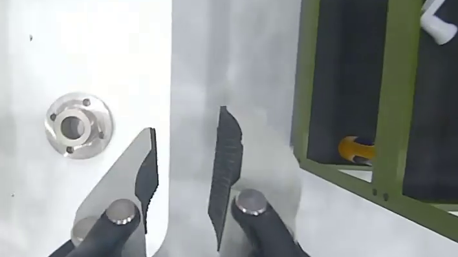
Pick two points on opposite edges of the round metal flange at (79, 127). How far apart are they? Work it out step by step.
True size ≈ 5.6 cm
Endpoints: (79, 92), (79, 158)
Apparent size = 158 − 92 = 66 px
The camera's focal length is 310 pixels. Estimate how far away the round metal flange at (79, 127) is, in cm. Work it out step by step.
Depth = focal length × true size ÷ apparent size = 310 × 5.6 ÷ 66 = 26.3 cm
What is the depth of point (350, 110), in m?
0.79
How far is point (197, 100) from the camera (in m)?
0.89
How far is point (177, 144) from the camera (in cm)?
89.5
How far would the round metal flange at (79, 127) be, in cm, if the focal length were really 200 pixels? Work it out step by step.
Depth = focal length × true size ÷ apparent size = 200 × 5.6 ÷ 66 = 17.0 cm
